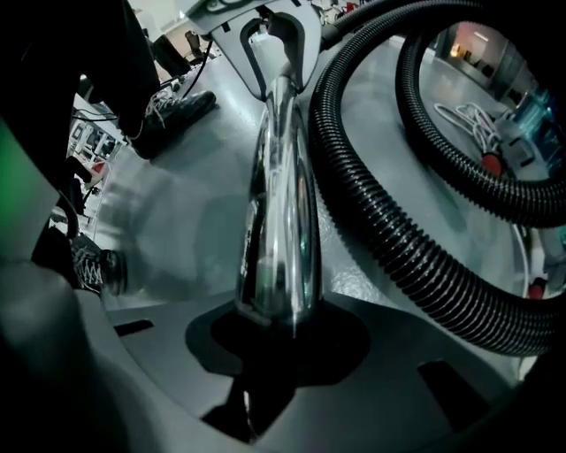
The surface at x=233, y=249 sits 0.139 metres from the camera.
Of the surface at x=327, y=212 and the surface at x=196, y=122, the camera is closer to the surface at x=327, y=212.
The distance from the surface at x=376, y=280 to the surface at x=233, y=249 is 0.144 metres.
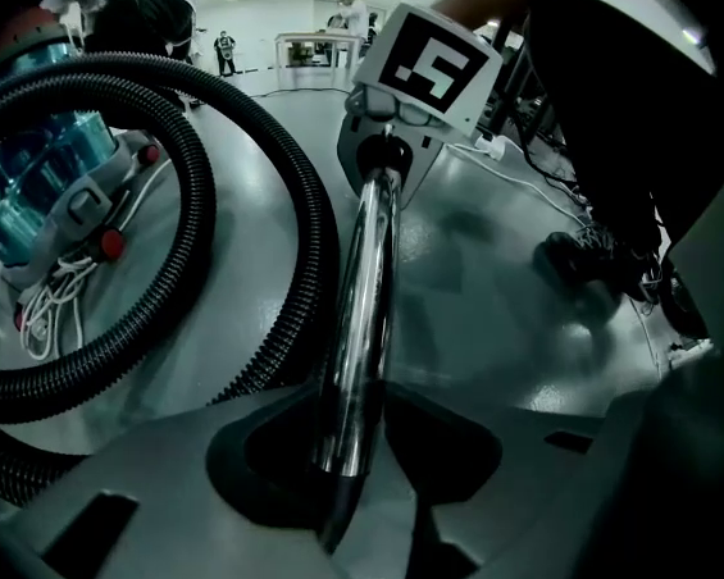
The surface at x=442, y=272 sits 0.216 metres from the camera.
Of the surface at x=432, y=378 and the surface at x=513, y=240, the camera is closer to the surface at x=432, y=378.
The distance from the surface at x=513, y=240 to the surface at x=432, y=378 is 0.280 metres.
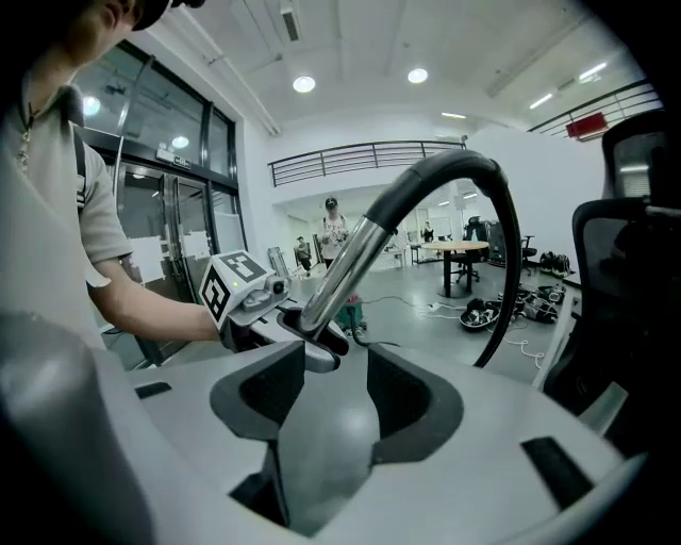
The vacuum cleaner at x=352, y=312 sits 1.683 metres from the camera.
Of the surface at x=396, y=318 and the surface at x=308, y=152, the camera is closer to the surface at x=396, y=318.
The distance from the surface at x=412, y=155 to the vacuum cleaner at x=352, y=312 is 4.858 metres.
